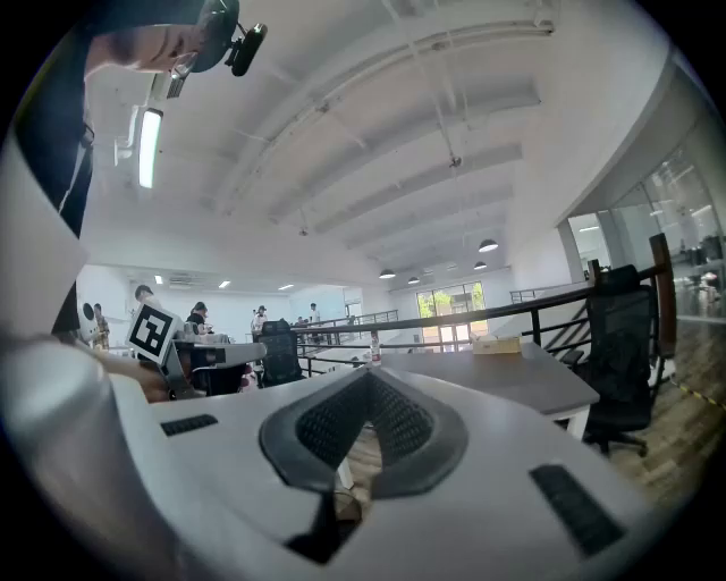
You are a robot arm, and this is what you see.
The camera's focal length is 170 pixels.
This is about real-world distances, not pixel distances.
distance the point at 405,283 to the point at 260,257: 5.05 m.
distance camera to the point at 293,143: 2.01 m.
measured distance the point at 324,275 to the point at 442,141: 4.51 m.
larger camera distance the point at 340,243 or the point at 311,162: The point at 340,243.
direct distance the point at 340,243–the point at 311,162: 3.50 m.
far object the point at 442,141 vs the point at 324,275: The point at 324,275.
sensor-to-point at 260,257 distance: 3.59 m.
camera depth of the point at 405,283: 6.65 m.
